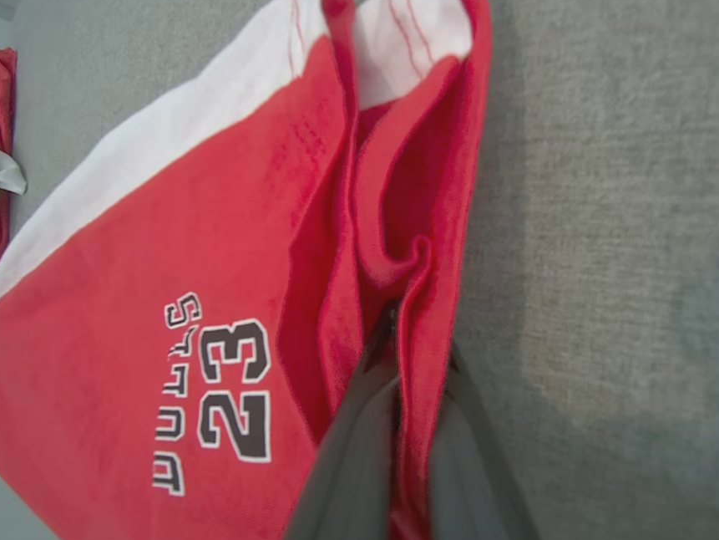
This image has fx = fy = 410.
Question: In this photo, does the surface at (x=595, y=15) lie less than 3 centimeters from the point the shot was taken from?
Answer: no

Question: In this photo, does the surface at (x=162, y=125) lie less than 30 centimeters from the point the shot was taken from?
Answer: yes

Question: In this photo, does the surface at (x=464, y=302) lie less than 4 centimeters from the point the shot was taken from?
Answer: no

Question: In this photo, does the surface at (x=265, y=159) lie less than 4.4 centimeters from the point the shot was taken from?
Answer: no

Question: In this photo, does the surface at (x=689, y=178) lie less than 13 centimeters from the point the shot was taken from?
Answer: yes

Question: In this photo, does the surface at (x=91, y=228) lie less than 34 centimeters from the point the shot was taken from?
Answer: yes

